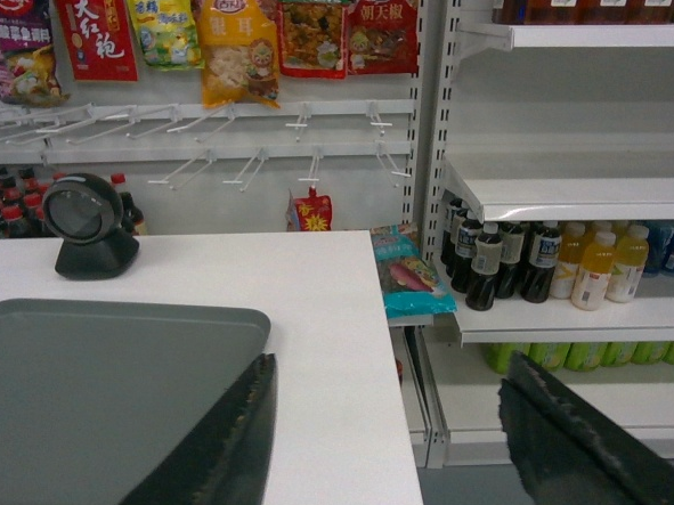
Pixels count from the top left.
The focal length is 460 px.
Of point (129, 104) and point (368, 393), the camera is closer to point (368, 393).
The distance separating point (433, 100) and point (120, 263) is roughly 79.6 centimetres.
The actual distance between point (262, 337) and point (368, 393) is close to 13.6 centimetres.
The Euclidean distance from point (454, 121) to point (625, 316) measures 59.2 centimetres.
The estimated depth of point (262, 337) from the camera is 49.7 centimetres.
